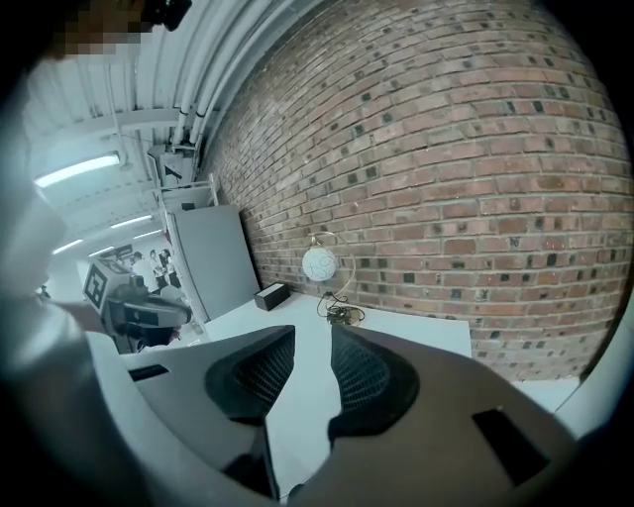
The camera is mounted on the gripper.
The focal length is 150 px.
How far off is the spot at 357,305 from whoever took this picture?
About 28.3 inches.

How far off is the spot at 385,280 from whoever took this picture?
About 23.0 inches.

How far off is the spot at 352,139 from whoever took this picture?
About 19.5 inches.

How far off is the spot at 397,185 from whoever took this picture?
About 17.9 inches.

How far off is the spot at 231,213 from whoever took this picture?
About 43.5 inches.

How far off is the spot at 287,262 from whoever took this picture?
About 39.2 inches.

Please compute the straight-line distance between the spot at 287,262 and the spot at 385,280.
About 24.9 inches.

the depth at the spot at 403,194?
About 17.7 inches.

